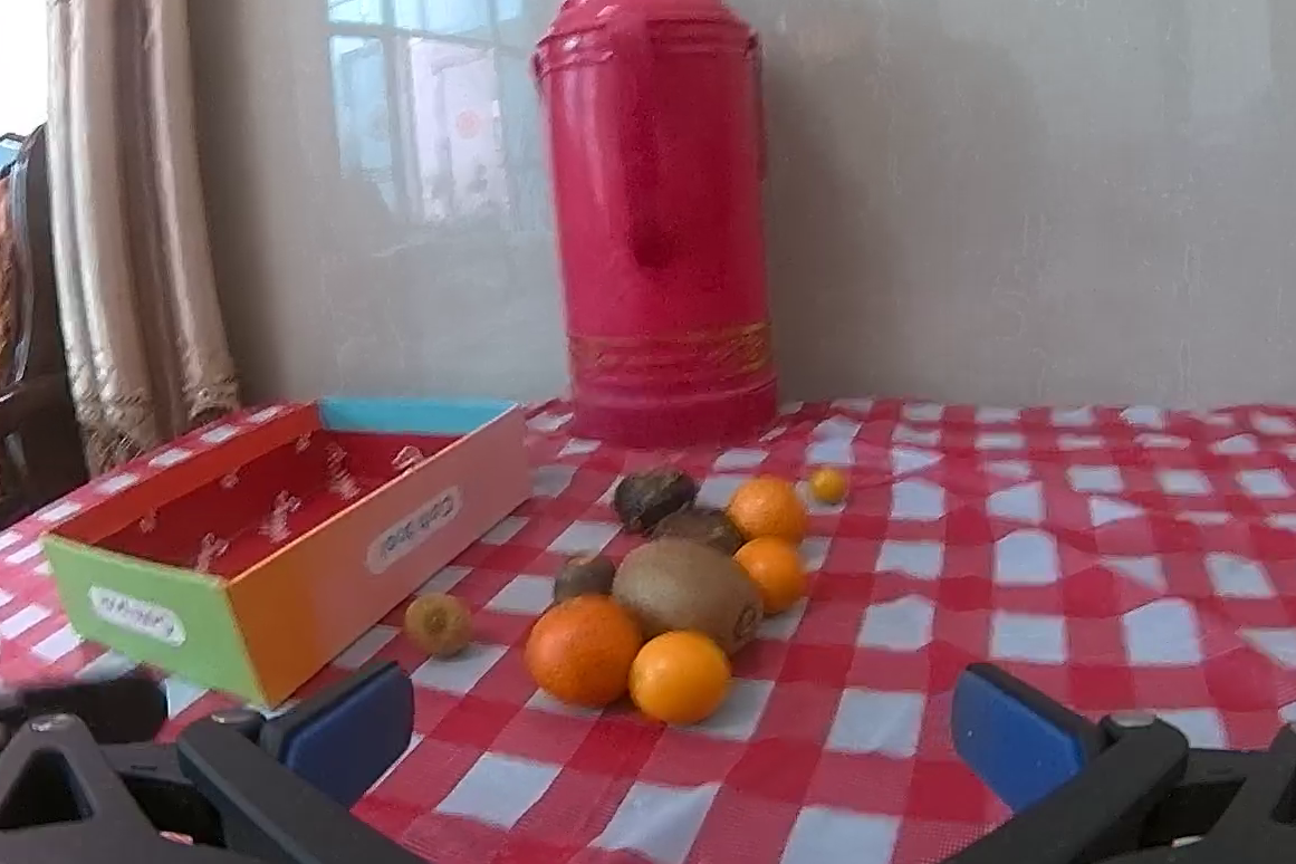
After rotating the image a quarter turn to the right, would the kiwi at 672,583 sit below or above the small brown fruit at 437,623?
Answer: Below.
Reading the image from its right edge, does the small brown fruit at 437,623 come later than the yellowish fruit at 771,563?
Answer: Yes.
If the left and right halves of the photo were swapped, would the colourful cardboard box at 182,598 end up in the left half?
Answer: No.
